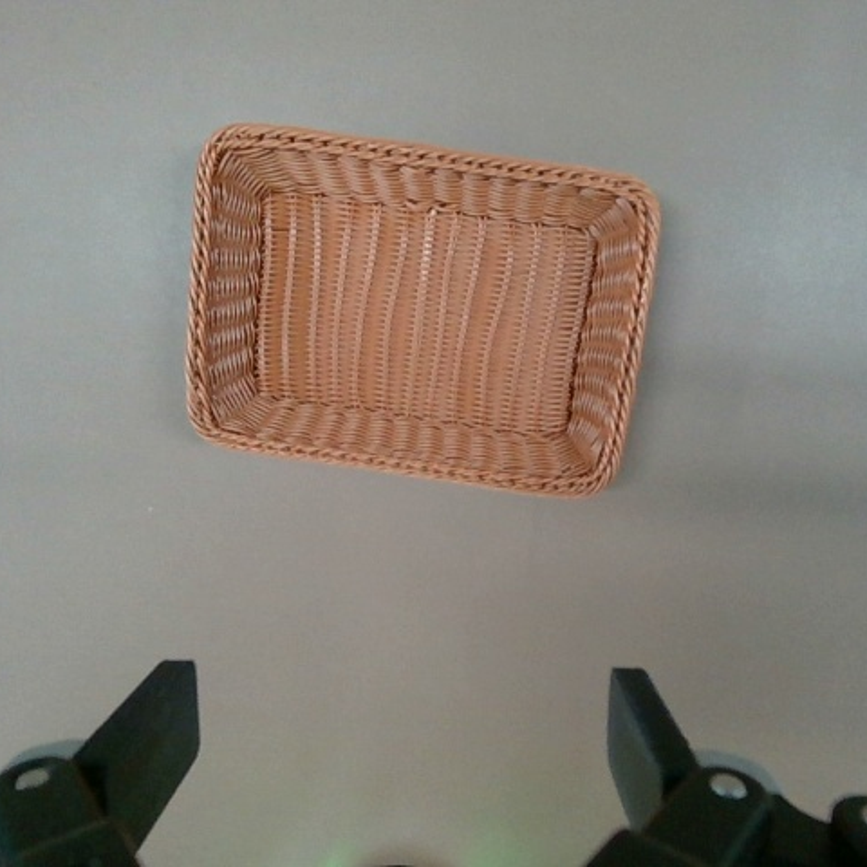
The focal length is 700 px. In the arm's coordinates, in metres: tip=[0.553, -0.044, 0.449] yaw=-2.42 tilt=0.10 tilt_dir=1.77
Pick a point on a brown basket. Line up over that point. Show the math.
Brown basket: pixel (412, 307)
Spot straight below the gripper: (461, 427)
Offset right in the picture ≈ -0.038 m
Offset up in the picture ≈ 0.099 m
Picture right, in the arm's axes = (cos(yaw), sin(yaw)) = (cos(-2.42), sin(-2.42)) = (-0.751, -0.661)
Picture up, in the arm's axes = (-sin(yaw), cos(yaw)) = (0.661, -0.751)
Move = offset right × picture right + offset up × picture up = -0.038 × (-0.751, -0.661) + 0.099 × (0.661, -0.751) = (0.094, -0.049) m
Goal = tip + move = (0.553, -0.044) + (0.094, -0.049) = (0.647, -0.093) m
Distance to move = √(0.094² + (-0.049)²) = 0.106 m
Lined up already (within 0.02 m)? 0.106 ≥ 0.02, so no
